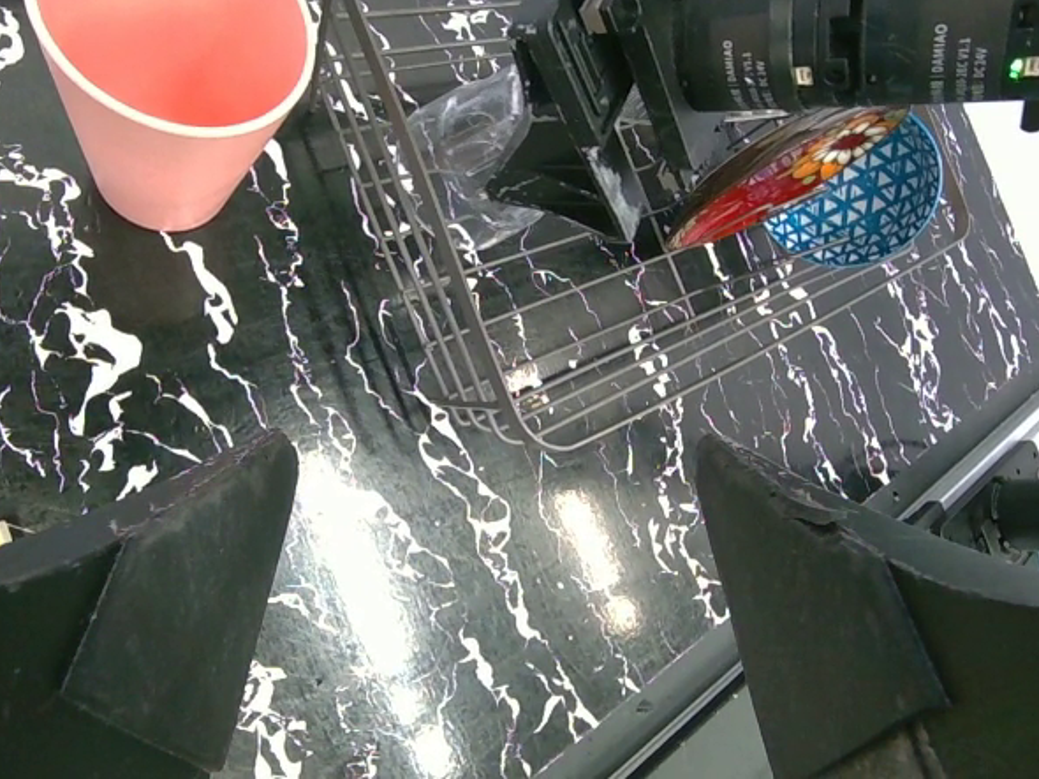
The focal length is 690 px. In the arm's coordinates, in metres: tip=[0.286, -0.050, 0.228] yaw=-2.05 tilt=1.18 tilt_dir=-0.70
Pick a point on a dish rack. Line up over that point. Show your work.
Dish rack: at (559, 337)
Going straight down, the gripper lands at: (294, 500)
Offset right in the image ≈ 0.153 m
Offset up in the image ≈ 0.107 m
Image right, in the arm's axes = (cos(yaw), sin(yaw)) = (cos(-2.05), sin(-2.05)) = (-0.461, -0.887)
Image up, in the arm's axes = (-sin(yaw), cos(yaw)) = (0.887, -0.461)
Move = offset right × image right + offset up × image up = 0.153 × (-0.461, -0.887) + 0.107 × (0.887, -0.461) = (0.024, -0.185) m
Target = tip + move = (0.286, -0.050) + (0.024, -0.185) = (0.310, -0.235) m
Length of the move = √(0.024² + (-0.185)²) = 0.187 m
Lined up to begin with (within 0.02 m)? 0.187 ≥ 0.02, so no
